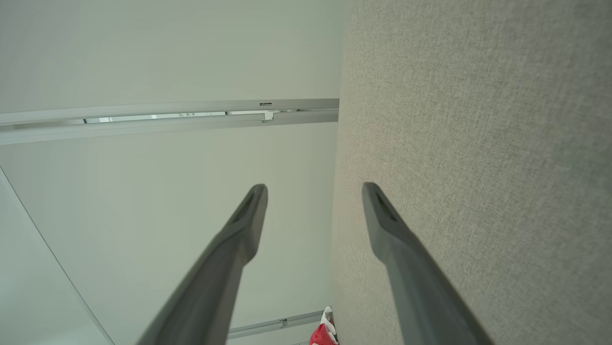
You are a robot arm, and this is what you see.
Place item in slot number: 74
Query: Camera-to-spot @ column 324, row 334 range? [centimetres] Tell me briefly.
Result: Approximately 55.8 centimetres.
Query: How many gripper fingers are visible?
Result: Two fingers
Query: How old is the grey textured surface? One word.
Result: Unknown
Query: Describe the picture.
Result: Two dark gripper fingers point toward a grey textured surface beside pale panels with metal rails, with a bit of something red and white at the bottom edge.
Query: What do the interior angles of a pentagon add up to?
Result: The interior angles of a pentagon add up to 540 degrees.
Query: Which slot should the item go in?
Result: Slot 74
